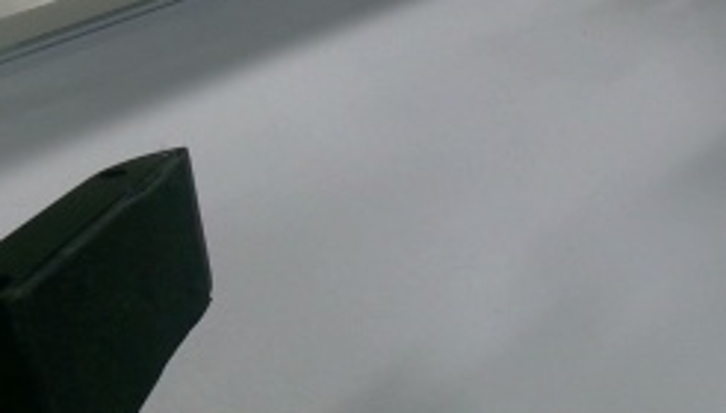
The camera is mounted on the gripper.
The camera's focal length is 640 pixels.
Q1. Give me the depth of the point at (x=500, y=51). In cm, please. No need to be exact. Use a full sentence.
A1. From where the picture was taken, the point at (x=500, y=51) is about 22cm away.

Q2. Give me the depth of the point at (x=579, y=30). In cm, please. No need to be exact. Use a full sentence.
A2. From where the picture was taken, the point at (x=579, y=30) is about 23cm away.

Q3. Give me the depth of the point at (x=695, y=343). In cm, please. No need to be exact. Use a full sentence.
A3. From where the picture was taken, the point at (x=695, y=343) is about 15cm away.

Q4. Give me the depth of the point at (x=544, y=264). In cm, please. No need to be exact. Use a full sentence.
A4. From where the picture was taken, the point at (x=544, y=264) is about 16cm away.

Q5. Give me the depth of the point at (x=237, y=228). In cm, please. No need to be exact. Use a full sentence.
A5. From where the picture was taken, the point at (x=237, y=228) is about 17cm away.

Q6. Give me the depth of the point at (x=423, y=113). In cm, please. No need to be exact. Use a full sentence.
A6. From where the picture was taken, the point at (x=423, y=113) is about 20cm away.

